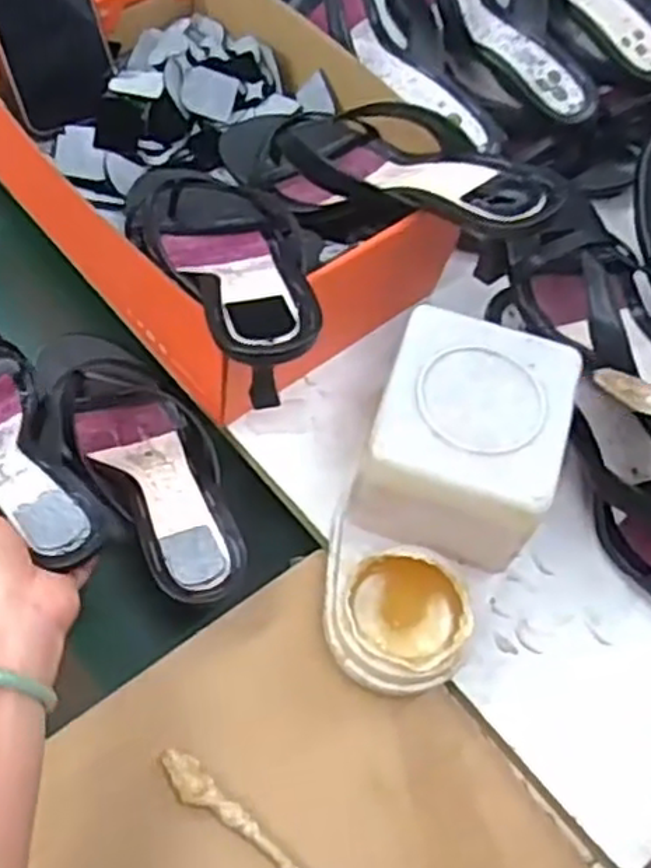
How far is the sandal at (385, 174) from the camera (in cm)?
53.0
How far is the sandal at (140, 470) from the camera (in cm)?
54.8
